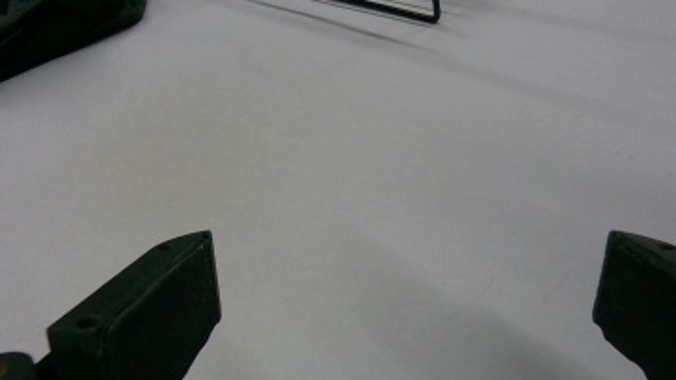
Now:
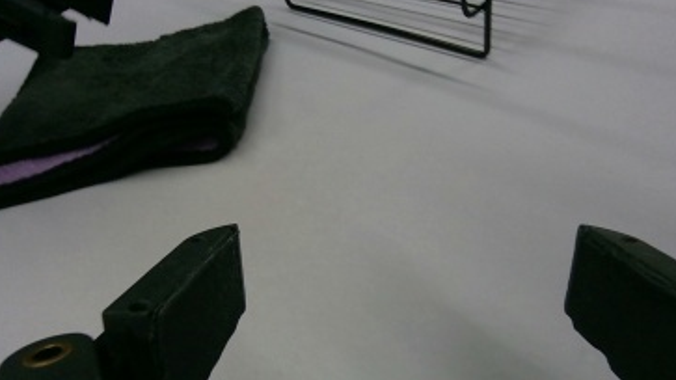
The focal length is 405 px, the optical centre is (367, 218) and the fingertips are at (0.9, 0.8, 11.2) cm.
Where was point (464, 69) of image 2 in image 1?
[415, 34]
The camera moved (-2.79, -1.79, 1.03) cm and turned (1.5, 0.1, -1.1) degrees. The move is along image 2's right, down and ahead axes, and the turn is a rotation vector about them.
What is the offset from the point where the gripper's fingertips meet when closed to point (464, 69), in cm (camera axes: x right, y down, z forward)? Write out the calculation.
Match in image 1: (415, 34)
Lens distortion: small
Corrected for the turn = (415, 34) rotated by (-1.5, -0.1, 1.1) degrees = (417, 48)
Disparity in x = 417 − 464 = -47 px
Pixels from centre = 417 − 367 = 50 px
Depth = (focal length × move right − pixels from centre × move ahead) ÷ disparity = (405 × (-2.79) − 50 × 1.03) ÷ (-47) = (-1129.95 − 51.5) ÷ (-47) = -1181.45 ÷ (-47) = 25.1 cm
Right of the camera = (x − centre x) × depth ÷ focal length = (464 − 367) × 25.1 ÷ 405 = 6.0 cm
Down from the camera = (y − centre y) × depth ÷ focal length = (69 − 218) × 25.1 ÷ 405 = -9.2 cm
Offset = (right, down, depth) − fingertips = (6.0, -9.2, 25.1) − (0.9, 0.8, 11.2) = (5.1, -10.0, 13.9) cm
Between the fingers? no
